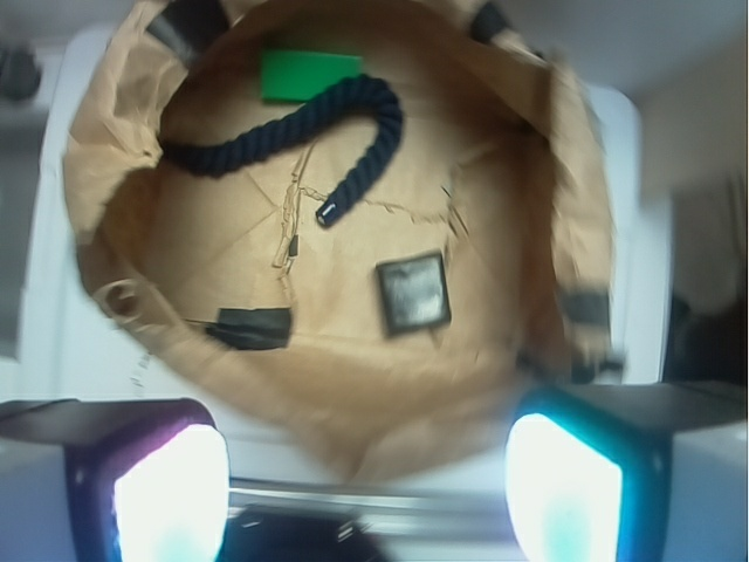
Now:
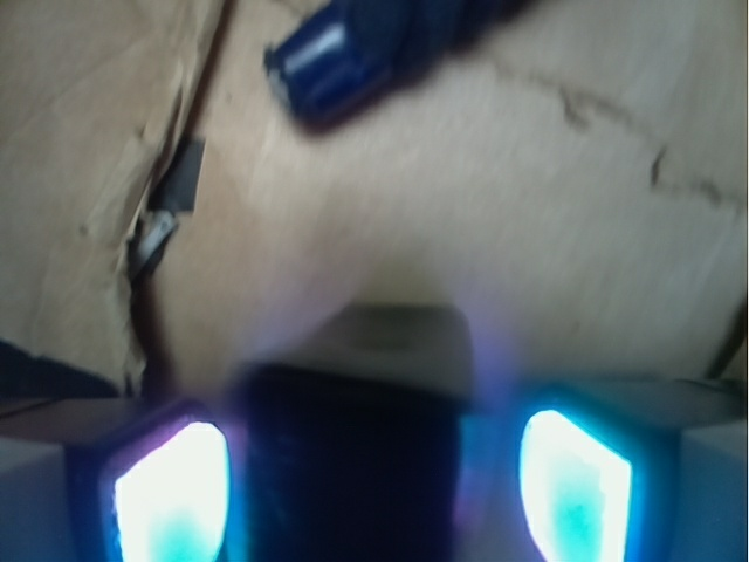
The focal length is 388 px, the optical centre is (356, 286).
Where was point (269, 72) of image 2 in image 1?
[318, 216]
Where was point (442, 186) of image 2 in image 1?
[362, 233]
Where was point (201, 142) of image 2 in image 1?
[297, 235]
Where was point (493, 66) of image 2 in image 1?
[366, 202]
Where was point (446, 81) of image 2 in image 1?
[356, 208]
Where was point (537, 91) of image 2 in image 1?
[379, 206]
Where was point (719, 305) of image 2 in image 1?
[440, 245]
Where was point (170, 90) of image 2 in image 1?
[288, 224]
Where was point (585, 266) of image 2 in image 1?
[402, 244]
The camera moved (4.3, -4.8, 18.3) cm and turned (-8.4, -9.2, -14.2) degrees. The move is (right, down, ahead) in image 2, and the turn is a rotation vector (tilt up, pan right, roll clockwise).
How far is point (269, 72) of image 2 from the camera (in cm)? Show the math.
In image 1: (318, 216)
Lens distortion: small
Corrected for the turn = (318, 216) rotated by (8.4, 9.2, 14.2) degrees = (406, 156)
Disparity in x = 406 - 269 = 137 px
Pixels from centre = 406 - 356 = 50 px
Depth = (focal length × move right - pixels from centre × move ahead) / disparity = (388 × 4.3 - 50 × 18.3) / 137 = (1668.4 - 915) / 137 = 753.4 / 137 = 5.5 cm
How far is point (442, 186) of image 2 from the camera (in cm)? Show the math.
In image 1: (362, 233)
Lens distortion: small
Corrected for the turn = (362, 233) rotated by (8.4, 9.2, 14.2) degrees = (447, 184)
Disparity in x = 447 - 442 = 5 px, too small to triangulate
Depth ≈ 6.7 cm
